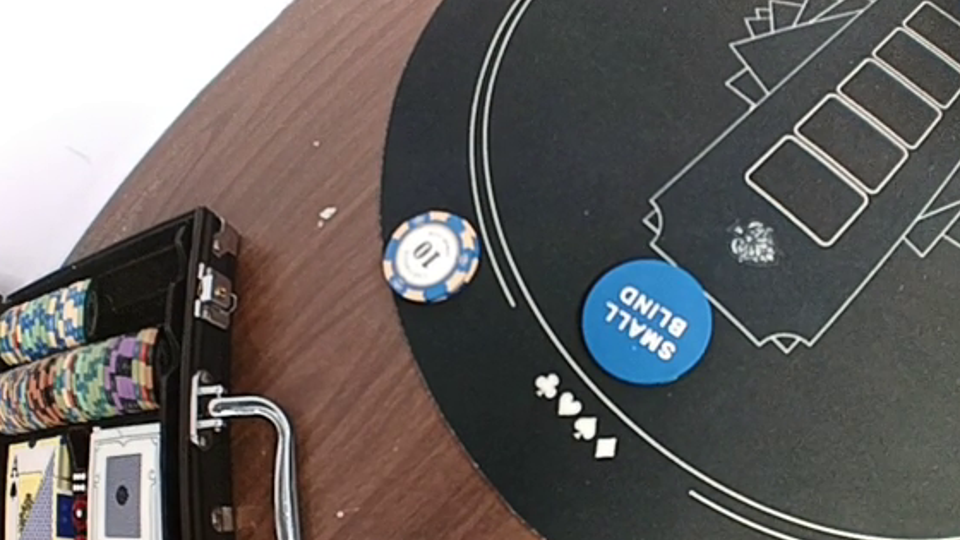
| gripper opening for the blue chip at [647, 318] | 0.048 metres |
| distance between the blue chip at [647, 318] and the black case at [191, 292] | 0.200 metres |
